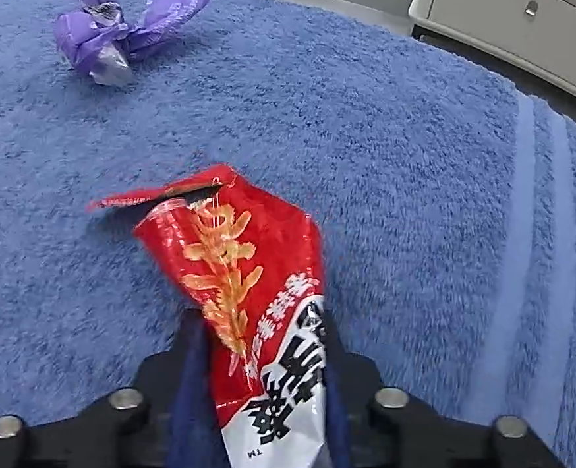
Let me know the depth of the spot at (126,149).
0.164 m.
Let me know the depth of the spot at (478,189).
0.164 m.
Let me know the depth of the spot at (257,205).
0.131 m.
